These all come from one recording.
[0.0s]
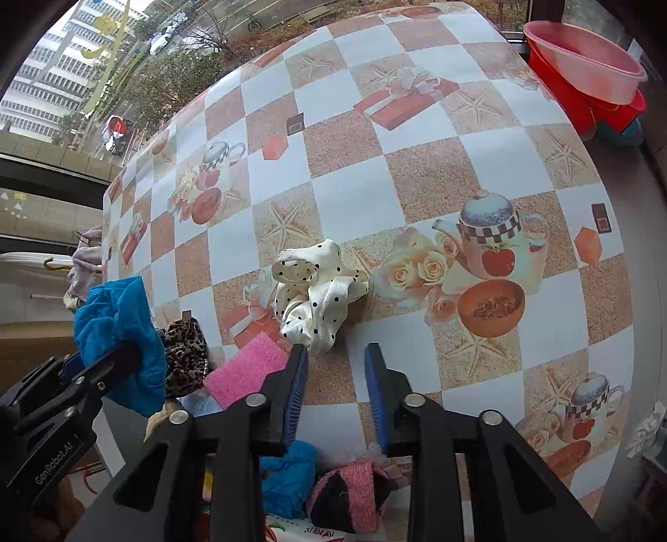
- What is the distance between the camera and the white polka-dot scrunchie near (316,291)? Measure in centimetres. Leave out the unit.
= 15.2
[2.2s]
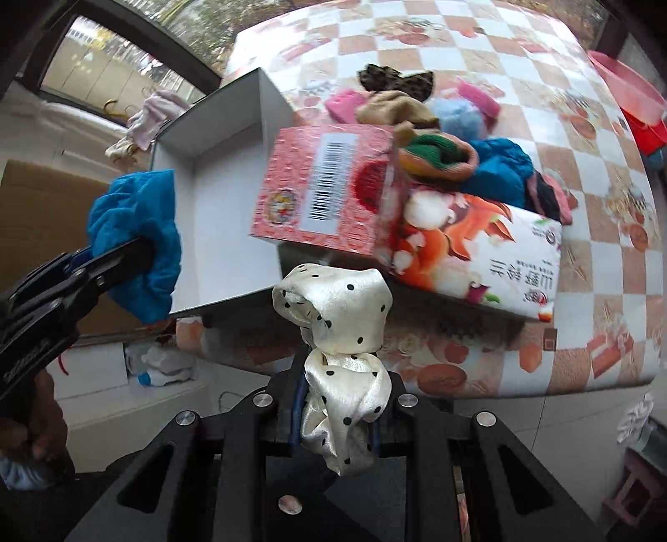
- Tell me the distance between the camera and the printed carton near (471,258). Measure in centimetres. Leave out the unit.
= 18.1
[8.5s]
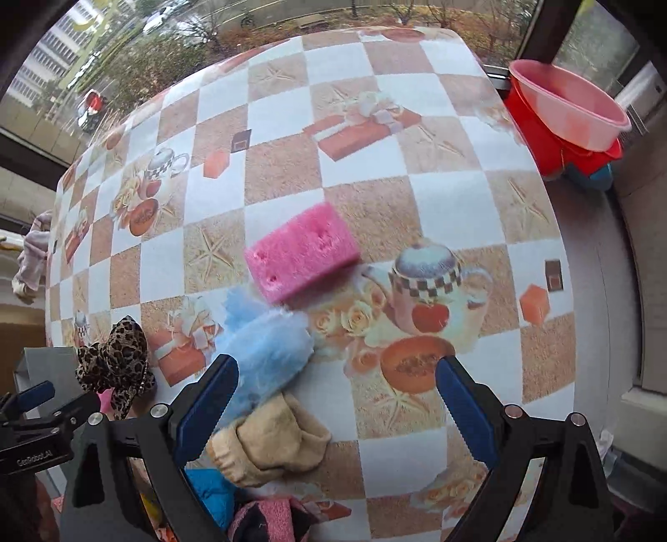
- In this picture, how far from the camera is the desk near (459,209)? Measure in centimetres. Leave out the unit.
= 18.0
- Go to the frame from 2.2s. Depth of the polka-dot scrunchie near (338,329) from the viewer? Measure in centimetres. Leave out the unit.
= 8.9
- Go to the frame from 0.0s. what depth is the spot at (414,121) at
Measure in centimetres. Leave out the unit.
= 17.9
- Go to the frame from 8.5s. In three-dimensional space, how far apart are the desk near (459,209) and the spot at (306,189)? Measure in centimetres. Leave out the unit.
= 12.4
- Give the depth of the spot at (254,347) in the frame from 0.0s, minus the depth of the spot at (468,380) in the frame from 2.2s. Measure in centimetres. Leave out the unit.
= -3.3
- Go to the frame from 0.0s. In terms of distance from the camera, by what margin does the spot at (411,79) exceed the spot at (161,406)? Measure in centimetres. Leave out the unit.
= 5.4
